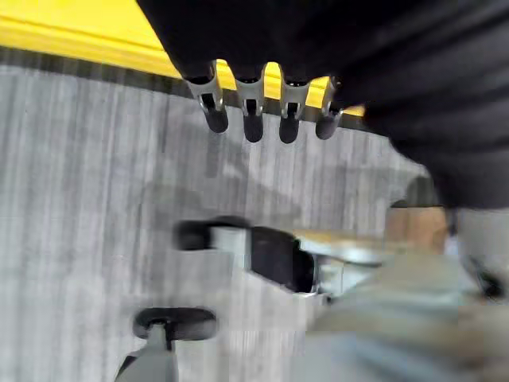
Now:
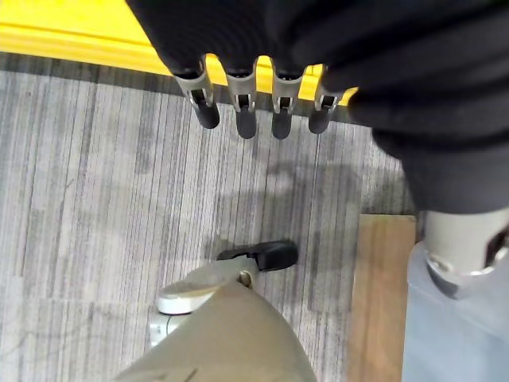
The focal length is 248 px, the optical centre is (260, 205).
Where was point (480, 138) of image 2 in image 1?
on the gripper
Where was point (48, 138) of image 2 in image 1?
[124, 144]
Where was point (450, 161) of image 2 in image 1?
on the gripper
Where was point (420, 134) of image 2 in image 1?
on the gripper
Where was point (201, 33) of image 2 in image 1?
on the gripper
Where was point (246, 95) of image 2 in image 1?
on the gripper
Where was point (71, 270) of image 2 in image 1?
[150, 267]
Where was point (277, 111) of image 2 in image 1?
on the gripper
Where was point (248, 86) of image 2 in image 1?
on the gripper
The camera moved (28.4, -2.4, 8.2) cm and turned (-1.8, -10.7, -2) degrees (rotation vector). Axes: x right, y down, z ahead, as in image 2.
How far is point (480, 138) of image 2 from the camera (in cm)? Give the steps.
In image 1: it moves with the camera, so can't triangulate
Depth by eye ≈ 5.2 cm
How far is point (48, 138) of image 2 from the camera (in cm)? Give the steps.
In image 1: (124, 144)
Lens distortion: small
With the camera's turn undone = (124, 144) rotated by (1.8, 10.7, 2) degrees = (181, 137)
Shift in x = 181 − 48 = 133 px
Pixels from centre = 181 − 260 = -79 px
Depth = (focal length × move right − pixels from centre × move ahead) / shift = (248 × 28.4 − (-79) × 8.2) / 133 = (7043.2 − (-647.8)) / 133 = 7691 / 133 = 57.8 cm
